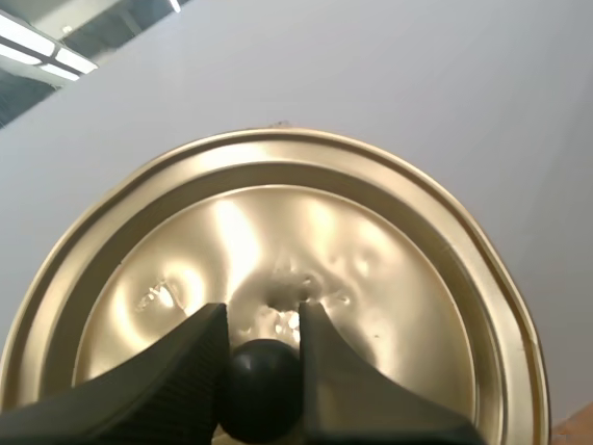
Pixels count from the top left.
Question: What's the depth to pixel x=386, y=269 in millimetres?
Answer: ~149 millimetres.

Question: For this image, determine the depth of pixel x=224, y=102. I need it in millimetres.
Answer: ~439 millimetres.

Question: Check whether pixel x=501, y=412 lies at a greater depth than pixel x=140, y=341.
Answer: Nope.

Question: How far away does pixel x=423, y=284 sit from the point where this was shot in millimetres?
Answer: ~146 millimetres.

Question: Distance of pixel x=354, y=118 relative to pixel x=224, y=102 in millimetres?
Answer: ~148 millimetres.

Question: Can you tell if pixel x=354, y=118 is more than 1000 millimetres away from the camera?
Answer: Nope.

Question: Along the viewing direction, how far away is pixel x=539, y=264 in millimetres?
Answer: ~559 millimetres.

